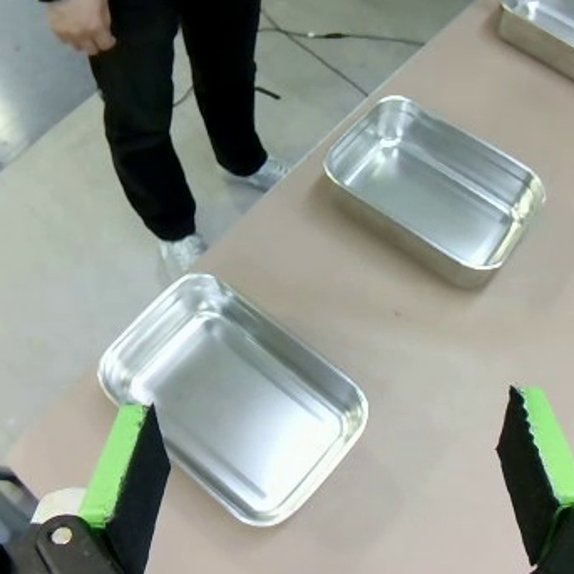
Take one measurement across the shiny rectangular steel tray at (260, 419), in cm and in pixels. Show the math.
True span ≈ 18.8 cm
Opposite edges: (142, 313), (325, 477)
Span in the image = √((325 − 142)² + (477 − 313)²) = 246 px
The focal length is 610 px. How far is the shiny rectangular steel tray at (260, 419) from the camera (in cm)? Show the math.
Depth = focal length × true span ÷ span in the image = 610 × 18.8 ÷ 246 = 46.6 cm
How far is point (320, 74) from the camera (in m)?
1.91
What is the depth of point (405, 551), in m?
0.42
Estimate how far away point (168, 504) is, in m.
0.44
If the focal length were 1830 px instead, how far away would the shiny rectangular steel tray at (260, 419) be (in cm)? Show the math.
Depth = focal length × true span ÷ span in the image = 1830 × 18.8 ÷ 246 = 139.9 cm
